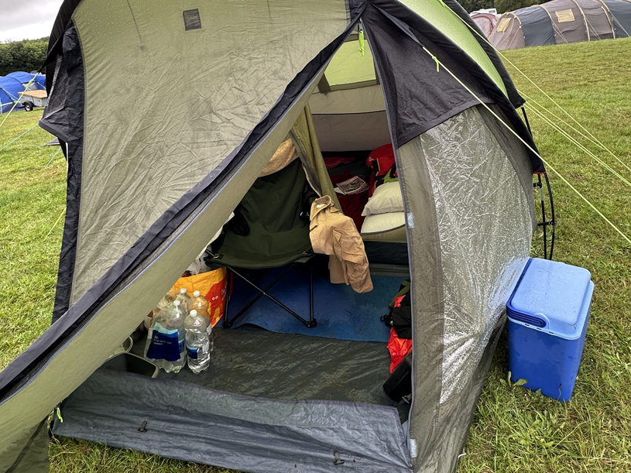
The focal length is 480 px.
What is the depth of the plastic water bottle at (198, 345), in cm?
262.1
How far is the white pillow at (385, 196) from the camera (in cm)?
313.9
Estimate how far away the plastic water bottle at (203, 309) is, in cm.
280.5
